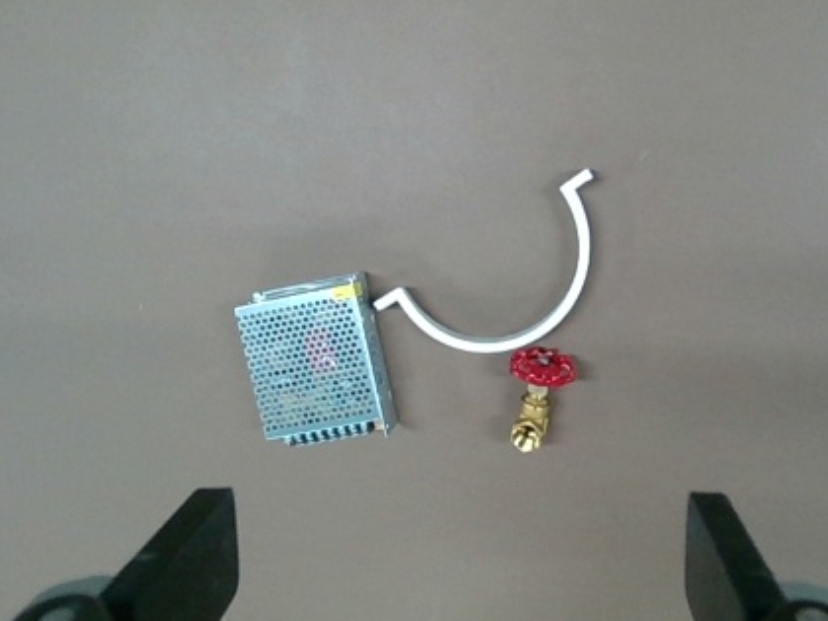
Q: From the tips of the fingers, how far is it to the white curved clip near column 483, row 345? I need it in cm.
A: 44
Q: how far ahead of the gripper tips is the red valve near column 539, row 365 along its axis
I need it in cm.
A: 41
Q: Tell me if the tool tip is pointed at the red valve near column 539, row 365 with no more than 4 centimeters of miss.
A: no
